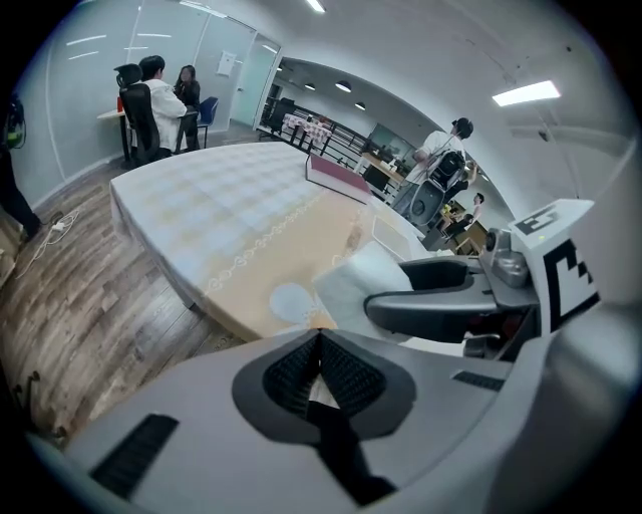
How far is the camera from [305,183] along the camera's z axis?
0.479 meters

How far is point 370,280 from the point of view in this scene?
123mm

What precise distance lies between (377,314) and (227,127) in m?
4.294

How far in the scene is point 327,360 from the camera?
0.092 meters

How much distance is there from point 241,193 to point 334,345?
355 millimetres

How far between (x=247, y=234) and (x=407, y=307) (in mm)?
257

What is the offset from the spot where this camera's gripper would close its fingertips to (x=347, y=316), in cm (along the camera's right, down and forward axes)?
(1.7, 0.2, 2.3)

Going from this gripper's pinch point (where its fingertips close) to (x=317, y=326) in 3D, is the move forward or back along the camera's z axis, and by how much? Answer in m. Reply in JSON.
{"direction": "forward", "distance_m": 0.097}

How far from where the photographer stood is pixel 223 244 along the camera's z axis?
21.7cm

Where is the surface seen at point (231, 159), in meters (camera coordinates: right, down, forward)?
(-0.280, -0.307, 0.387)

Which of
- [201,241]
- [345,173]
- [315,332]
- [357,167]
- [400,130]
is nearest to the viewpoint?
[315,332]

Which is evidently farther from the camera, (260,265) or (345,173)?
(345,173)

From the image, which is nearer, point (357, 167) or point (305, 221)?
point (305, 221)

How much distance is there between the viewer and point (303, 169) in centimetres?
55.7

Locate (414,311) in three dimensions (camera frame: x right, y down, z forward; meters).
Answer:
(0.064, 0.037, 0.089)

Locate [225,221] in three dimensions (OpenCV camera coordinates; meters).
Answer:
(-0.172, -0.064, 0.245)

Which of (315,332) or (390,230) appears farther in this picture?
(390,230)

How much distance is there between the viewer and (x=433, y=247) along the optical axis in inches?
24.25

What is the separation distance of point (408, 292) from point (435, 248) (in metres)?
0.712

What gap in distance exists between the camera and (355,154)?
11.780ft

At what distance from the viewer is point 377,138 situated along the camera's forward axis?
3798 mm

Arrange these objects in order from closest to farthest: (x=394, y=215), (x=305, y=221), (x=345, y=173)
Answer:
(x=305, y=221)
(x=345, y=173)
(x=394, y=215)

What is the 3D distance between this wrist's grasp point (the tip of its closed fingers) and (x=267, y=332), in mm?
107

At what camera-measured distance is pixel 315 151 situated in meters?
3.336

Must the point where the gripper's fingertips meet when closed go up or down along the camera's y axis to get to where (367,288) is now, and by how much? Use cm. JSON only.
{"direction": "up", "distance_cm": 2.6}

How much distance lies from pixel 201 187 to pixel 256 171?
18.2cm

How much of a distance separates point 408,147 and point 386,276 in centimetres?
550.5
